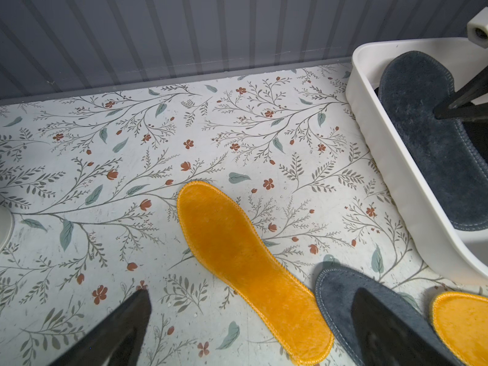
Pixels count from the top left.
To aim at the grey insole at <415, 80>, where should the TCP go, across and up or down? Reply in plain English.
The lateral and vertical move bringing the gripper in line with the grey insole at <415, 80> is 23.5 centimeters right and 7.8 centimeters up.

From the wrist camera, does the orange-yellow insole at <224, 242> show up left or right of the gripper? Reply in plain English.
Horizontally, the orange-yellow insole at <224, 242> is offset from the gripper to the left.

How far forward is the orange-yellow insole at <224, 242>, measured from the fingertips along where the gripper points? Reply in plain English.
The along-axis distance from the fingertips to the orange-yellow insole at <224, 242> works out to 13.2 centimeters.

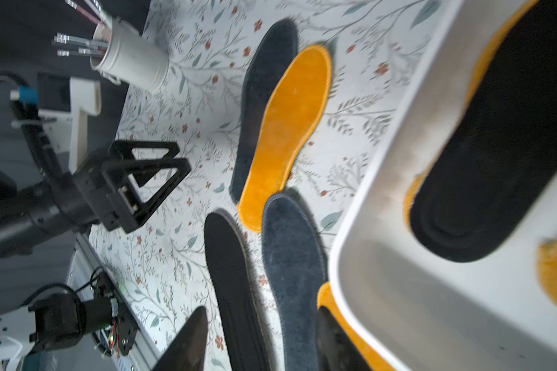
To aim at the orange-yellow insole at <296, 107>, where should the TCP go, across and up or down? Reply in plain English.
The lateral and vertical move bringing the gripper in line with the orange-yellow insole at <296, 107> is 3.9 centimeters right and 3.7 centimeters up.

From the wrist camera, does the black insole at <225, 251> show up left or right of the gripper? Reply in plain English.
Horizontally, the black insole at <225, 251> is offset from the gripper to the left.

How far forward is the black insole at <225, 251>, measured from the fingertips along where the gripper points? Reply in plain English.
The along-axis distance from the fingertips to the black insole at <225, 251> works out to 21.3 centimeters.

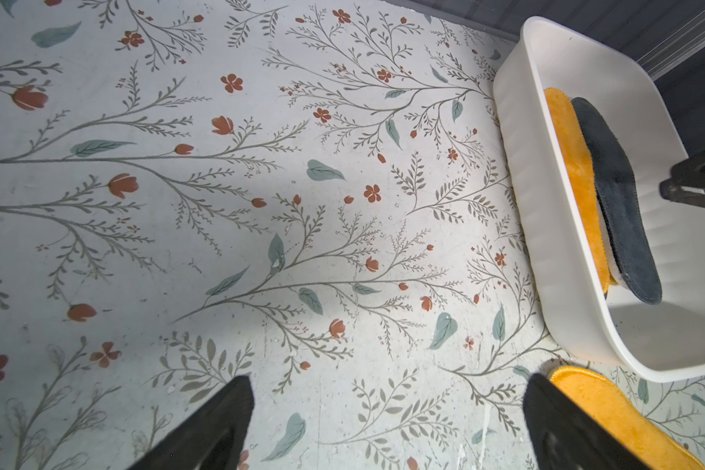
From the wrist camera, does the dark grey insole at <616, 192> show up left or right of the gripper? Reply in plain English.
Horizontally, the dark grey insole at <616, 192> is offset from the gripper to the right.

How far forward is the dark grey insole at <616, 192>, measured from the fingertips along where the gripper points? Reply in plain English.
The along-axis distance from the fingertips to the dark grey insole at <616, 192> works out to 25.5 centimeters.

